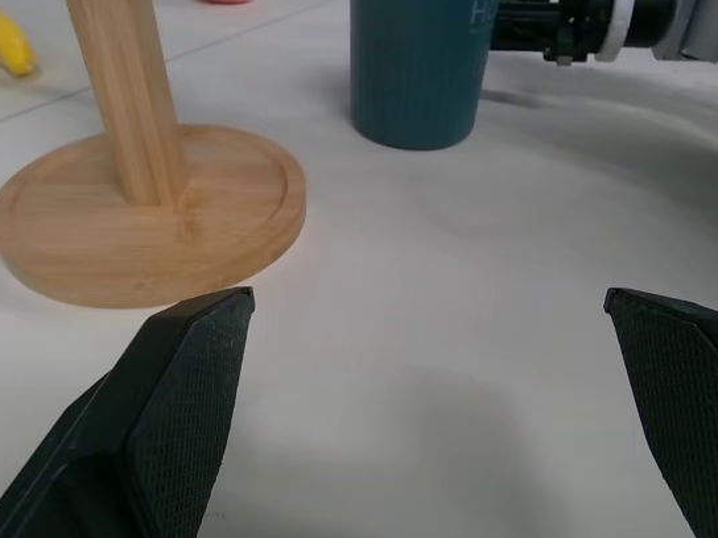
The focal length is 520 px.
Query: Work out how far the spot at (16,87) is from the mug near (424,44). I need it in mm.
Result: 255 mm
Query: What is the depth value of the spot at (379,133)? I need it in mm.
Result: 292 mm
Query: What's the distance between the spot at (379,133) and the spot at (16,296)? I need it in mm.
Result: 189 mm
